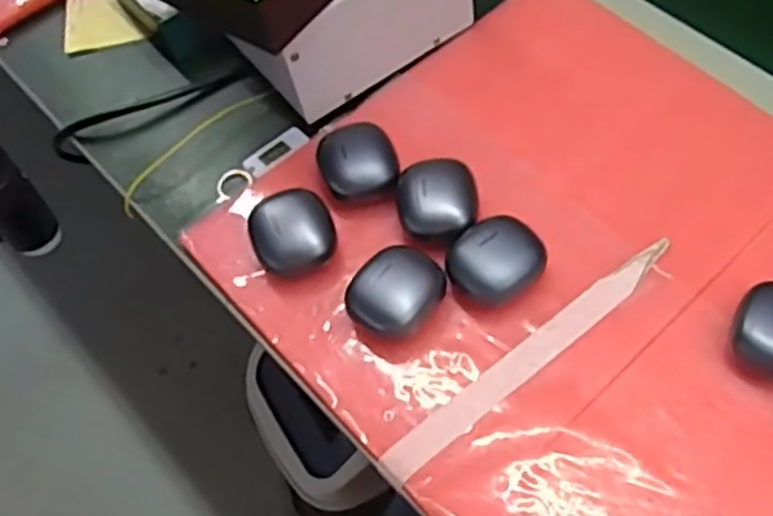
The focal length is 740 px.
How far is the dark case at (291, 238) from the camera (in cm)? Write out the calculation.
Edges: (291, 188), (291, 278)
Physical size: about 5.7 cm
Apparent size = 278 - 188 = 90 px
Depth = focal length * physical size / apparent size = 740 * 5.7 / 90 = 46.9 cm
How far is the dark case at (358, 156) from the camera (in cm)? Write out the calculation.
Edges: (316, 161), (399, 161)
Physical size: about 5.4 cm
Apparent size = 399 - 316 = 83 px
Depth = focal length * physical size / apparent size = 740 * 5.4 / 83 = 48.1 cm
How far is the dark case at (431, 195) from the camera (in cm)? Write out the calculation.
Edges: (438, 158), (437, 243)
Physical size: about 5.3 cm
Apparent size = sqrt((438 - 437)^2 + (243 - 158)^2) = 85 px
Depth = focal length * physical size / apparent size = 740 * 5.3 / 85 = 46.1 cm
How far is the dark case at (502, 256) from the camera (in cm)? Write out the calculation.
Edges: (457, 291), (531, 229)
Physical size: about 5.8 cm
Apparent size = sqrt((531 - 457)^2 + (291 - 229)^2) = 97 px
Depth = focal length * physical size / apparent size = 740 * 5.8 / 97 = 44.2 cm
